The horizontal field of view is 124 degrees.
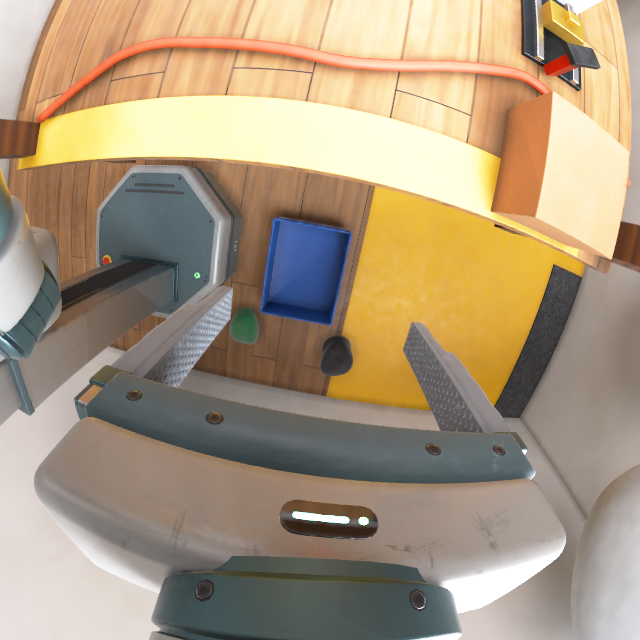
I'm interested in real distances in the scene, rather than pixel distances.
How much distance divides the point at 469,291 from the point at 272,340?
89.8 centimetres

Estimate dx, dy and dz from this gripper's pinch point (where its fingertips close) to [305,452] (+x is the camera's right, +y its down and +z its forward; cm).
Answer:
(-0.4, 3.1, -14.4)

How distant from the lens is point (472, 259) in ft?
3.70

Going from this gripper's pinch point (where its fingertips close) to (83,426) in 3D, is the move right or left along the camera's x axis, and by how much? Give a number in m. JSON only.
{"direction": "left", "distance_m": 0.056}

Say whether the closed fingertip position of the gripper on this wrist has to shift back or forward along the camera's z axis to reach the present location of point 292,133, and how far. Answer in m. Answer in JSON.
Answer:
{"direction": "forward", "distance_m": 0.142}

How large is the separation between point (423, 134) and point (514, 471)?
0.42 m

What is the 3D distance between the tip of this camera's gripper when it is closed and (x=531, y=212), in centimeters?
29.6

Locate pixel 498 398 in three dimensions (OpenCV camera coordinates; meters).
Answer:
(0.985, 0.433, 1.393)

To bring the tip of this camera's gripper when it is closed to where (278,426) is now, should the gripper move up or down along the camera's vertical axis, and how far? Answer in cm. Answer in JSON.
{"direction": "down", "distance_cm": 2.7}

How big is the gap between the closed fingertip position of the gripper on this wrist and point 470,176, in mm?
341

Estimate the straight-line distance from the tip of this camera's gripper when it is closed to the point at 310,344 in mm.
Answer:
1099

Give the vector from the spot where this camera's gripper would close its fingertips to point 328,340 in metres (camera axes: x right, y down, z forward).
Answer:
(0.036, 0.087, 1.051)

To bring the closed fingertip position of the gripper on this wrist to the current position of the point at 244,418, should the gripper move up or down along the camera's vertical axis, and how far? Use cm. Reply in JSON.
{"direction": "down", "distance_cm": 2.5}

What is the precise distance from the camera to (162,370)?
0.11 m

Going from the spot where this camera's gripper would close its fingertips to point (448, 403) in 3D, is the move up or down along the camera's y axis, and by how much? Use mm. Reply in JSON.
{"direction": "down", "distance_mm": 41}

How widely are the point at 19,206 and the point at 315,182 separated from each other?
1014 mm

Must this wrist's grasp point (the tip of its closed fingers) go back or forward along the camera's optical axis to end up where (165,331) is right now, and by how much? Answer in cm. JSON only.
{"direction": "back", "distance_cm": 8.5}

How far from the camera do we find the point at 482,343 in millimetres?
1273

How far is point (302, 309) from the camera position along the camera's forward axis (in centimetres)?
120.9

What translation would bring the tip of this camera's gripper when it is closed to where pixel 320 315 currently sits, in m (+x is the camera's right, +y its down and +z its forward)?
(0.001, -0.018, 0.977)
